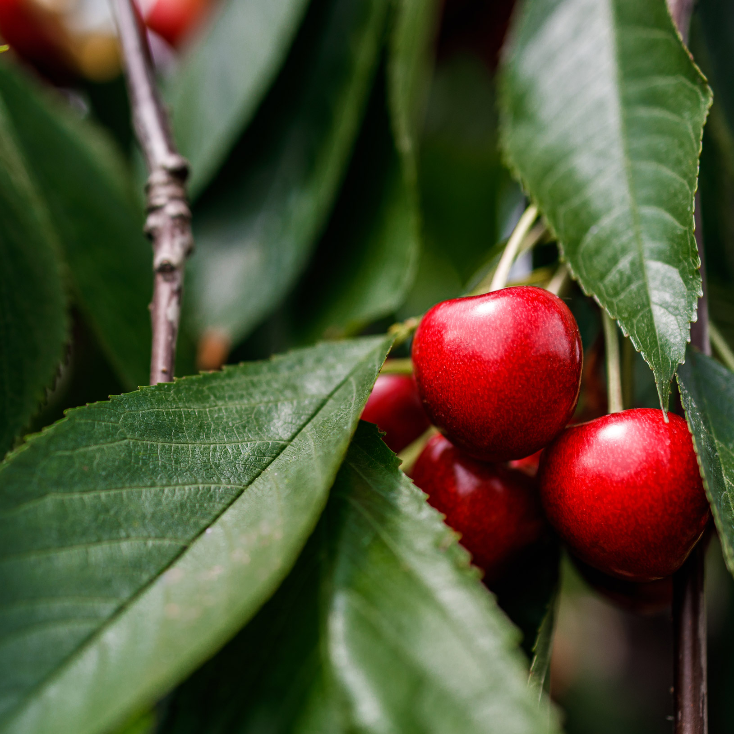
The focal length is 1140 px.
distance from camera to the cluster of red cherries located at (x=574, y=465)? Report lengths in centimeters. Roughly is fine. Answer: Depth: 16 cm.
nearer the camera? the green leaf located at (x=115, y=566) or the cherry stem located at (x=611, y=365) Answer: The green leaf is closest.
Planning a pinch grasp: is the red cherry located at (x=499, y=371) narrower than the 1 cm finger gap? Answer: no
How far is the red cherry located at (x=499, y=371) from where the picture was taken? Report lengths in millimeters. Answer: It's about 157 mm away.
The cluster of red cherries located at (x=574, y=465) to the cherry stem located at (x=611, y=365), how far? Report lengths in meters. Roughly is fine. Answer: Straight line: 0.03 m.
